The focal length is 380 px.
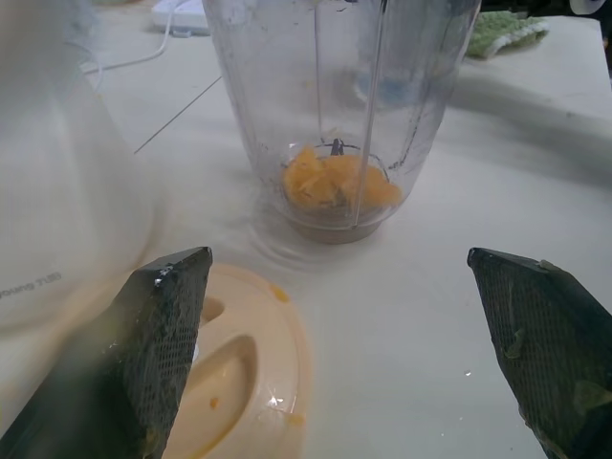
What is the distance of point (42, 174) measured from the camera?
0.167 metres

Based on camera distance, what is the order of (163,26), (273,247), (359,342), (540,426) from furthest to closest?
(163,26) > (273,247) > (359,342) > (540,426)

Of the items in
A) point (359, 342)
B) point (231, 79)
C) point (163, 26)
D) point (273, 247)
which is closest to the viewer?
point (231, 79)

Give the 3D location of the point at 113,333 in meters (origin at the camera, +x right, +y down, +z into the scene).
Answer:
(-0.030, 0.016, 0.058)

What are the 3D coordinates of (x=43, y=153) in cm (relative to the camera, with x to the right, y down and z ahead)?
(-11.4, -3.4, 16.4)

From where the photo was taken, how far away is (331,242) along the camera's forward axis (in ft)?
0.777

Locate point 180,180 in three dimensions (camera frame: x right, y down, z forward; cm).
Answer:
(-9.4, -3.8, 28.6)

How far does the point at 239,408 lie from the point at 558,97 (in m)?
0.396

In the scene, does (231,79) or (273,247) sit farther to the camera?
(273,247)

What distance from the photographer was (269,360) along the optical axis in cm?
17.0

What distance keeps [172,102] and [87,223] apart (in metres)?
0.208

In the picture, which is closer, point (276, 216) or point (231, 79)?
point (231, 79)

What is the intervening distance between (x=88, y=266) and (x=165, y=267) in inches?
5.94

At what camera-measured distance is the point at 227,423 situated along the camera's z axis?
6.17 inches

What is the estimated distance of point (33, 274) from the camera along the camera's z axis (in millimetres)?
185

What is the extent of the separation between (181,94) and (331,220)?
0.801 ft

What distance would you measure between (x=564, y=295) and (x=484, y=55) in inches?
16.79

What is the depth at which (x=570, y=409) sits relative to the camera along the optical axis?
0.202ft

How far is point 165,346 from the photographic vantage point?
0.227ft

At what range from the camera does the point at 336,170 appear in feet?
0.607

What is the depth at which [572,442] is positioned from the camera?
0.200 feet

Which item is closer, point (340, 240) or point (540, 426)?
point (540, 426)
